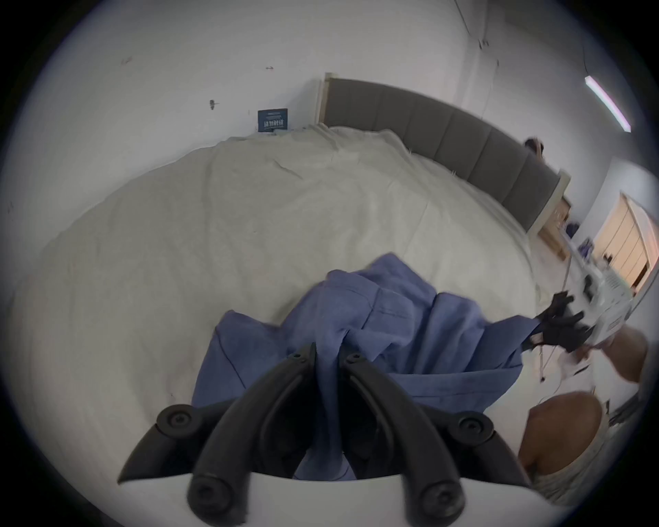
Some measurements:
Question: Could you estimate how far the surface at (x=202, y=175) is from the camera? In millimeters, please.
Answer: Estimated at 384 mm.

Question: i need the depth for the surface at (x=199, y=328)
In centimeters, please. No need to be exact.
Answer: Looks like 17 cm.

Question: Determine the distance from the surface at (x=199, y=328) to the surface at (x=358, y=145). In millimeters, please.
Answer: I'd say 731 mm.

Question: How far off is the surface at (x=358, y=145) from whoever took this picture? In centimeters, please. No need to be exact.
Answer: Somewhere near 63 cm.

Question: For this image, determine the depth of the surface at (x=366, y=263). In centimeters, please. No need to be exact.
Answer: Roughly 27 cm.

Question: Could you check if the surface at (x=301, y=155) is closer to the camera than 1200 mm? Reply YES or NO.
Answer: YES.

